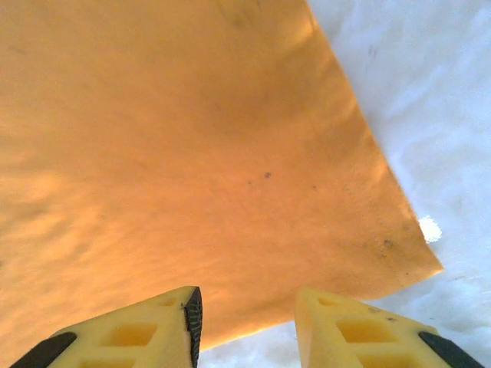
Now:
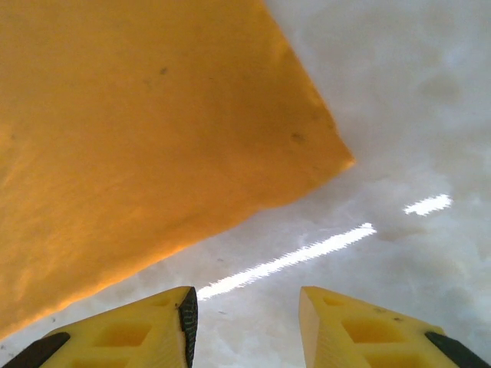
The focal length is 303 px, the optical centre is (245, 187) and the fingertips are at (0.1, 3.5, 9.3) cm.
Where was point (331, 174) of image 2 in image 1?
[420, 278]
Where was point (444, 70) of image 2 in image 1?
out of view
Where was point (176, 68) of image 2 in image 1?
[280, 175]
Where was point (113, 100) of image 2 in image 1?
[213, 194]
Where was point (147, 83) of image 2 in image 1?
[250, 184]
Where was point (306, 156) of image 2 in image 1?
[397, 260]
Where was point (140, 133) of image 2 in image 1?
[235, 225]
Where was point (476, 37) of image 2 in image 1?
out of view
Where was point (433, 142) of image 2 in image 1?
out of view
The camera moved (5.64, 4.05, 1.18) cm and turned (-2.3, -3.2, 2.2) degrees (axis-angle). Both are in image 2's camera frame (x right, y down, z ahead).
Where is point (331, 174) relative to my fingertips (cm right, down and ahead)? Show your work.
Match in image 1: (420, 278)
Lens distortion: small
With the camera's turn undone = (420, 278) rotated by (2.3, 3.2, -2.2) degrees = (445, 261)
Parallax in x = 445 − 331 = 114 px
Pixels from centre = 445 − 245 = 200 px
Depth = (focal length × move right − pixels from centre × move ahead) / parallax = (303 × 5.64 − 200 × 1.18) / 114 = (1708.92 − 236) / 114 = 1472.92 / 114 = 12.9 cm
Right of the camera = (x − centre x) × depth / focal length = (331 − 245) × 12.9 / 303 = 3.7 cm
Down from the camera = (y − centre y) × depth / focal length = (174 − 187) × 12.9 / 303 = -0.6 cm
Offset = (right, down, depth) − fingertips = (3.7, -0.6, 12.9) − (0.1, 3.5, 9.3) = (3.6, -4.1, 3.6) cm
Would closing now pinch that exact spot? no
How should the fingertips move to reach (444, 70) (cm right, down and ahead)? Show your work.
Match in image 1: out of view, so can't triangulate
Depth ≈ 11.5 cm
Right of the camera ≈ 7.7 cm
Down from the camera ≈ -4.5 cm
Offset = (right, down, depth) − fingertips = (7.7, -4.5, 11.5) − (0.1, 3.5, 9.3) = (7.6, -8.0, 2.2) cm
Would closing now pinch that exact spot? no
